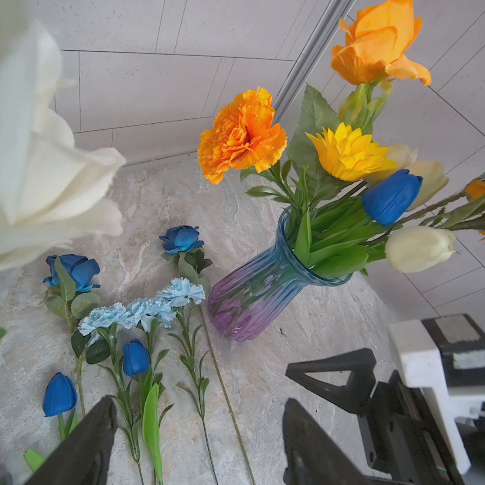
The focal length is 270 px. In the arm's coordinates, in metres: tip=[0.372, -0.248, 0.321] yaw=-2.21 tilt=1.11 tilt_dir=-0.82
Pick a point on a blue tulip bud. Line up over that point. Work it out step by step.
Blue tulip bud: pixel (136, 354)
Spot straight below the gripper: (118, 437)
Error right in the picture ~ 0.005 m
Error up in the picture ~ 0.084 m
Picture right, in the arm's axes = (cos(yaw), sin(yaw)) = (cos(-2.21), sin(-2.21)) = (-0.597, -0.803)
Picture up, in the arm's axes = (-sin(yaw), cos(yaw)) = (0.803, -0.597)
Move = error right * picture right + error up * picture up = 0.005 * (-0.597, -0.803) + 0.084 * (0.803, -0.597) = (0.064, -0.054) m
Target = tip + move = (0.372, -0.248) + (0.064, -0.054) = (0.436, -0.302) m
Length of the move = sqrt(0.064**2 + (-0.054)**2) = 0.084 m
Lined up to begin with (within 0.02 m)? 0.084 >= 0.02, so no
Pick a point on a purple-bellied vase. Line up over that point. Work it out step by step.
Purple-bellied vase: pixel (257, 290)
Spot straight below the gripper: (118, 437)
Error right in the picture ~ 0.145 m
Error up in the picture ~ 0.155 m
Picture right, in the arm's axes = (cos(yaw), sin(yaw)) = (cos(-2.21), sin(-2.21)) = (-0.597, -0.803)
Picture up, in the arm's axes = (-sin(yaw), cos(yaw)) = (0.803, -0.597)
Move = error right * picture right + error up * picture up = 0.145 * (-0.597, -0.803) + 0.155 * (0.803, -0.597) = (0.038, -0.209) m
Target = tip + move = (0.372, -0.248) + (0.038, -0.209) = (0.410, -0.457) m
Length of the move = sqrt(0.038**2 + (-0.209)**2) = 0.212 m
Lined up to begin with (within 0.02 m)? 0.212 >= 0.02, so no
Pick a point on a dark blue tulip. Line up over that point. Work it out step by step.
Dark blue tulip: pixel (386, 199)
Spot straight below the gripper: (118, 437)
Error right in the picture ~ 0.163 m
Error up in the picture ~ 0.149 m
Picture right, in the arm's axes = (cos(yaw), sin(yaw)) = (cos(-2.21), sin(-2.21)) = (-0.597, -0.803)
Picture up, in the arm's axes = (-sin(yaw), cos(yaw)) = (0.803, -0.597)
Move = error right * picture right + error up * picture up = 0.163 * (-0.597, -0.803) + 0.149 * (0.803, -0.597) = (0.022, -0.220) m
Target = tip + move = (0.372, -0.248) + (0.022, -0.220) = (0.394, -0.468) m
Length of the move = sqrt(0.022**2 + (-0.220)**2) = 0.221 m
Lined up to begin with (within 0.02 m)? 0.221 >= 0.02, so no
